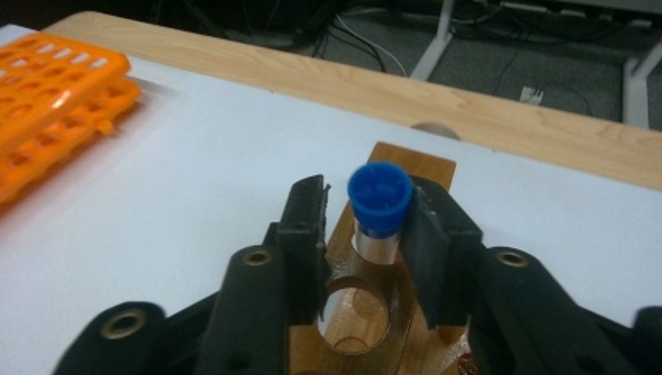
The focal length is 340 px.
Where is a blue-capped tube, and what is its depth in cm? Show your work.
Pixel: (380, 188)
Edge pixels: (380, 163), (380, 263)
Span in the image = 263 − 163 = 100 px
Real span ≈ 2.8 cm
Depth = focal length × real span ÷ span in the image = 340 × 2.8 ÷ 100 = 9.5 cm
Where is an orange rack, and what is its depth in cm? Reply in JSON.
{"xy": [67, 91], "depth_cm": 25.3}
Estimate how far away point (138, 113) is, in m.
0.309
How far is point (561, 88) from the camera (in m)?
1.300
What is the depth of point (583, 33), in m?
1.512
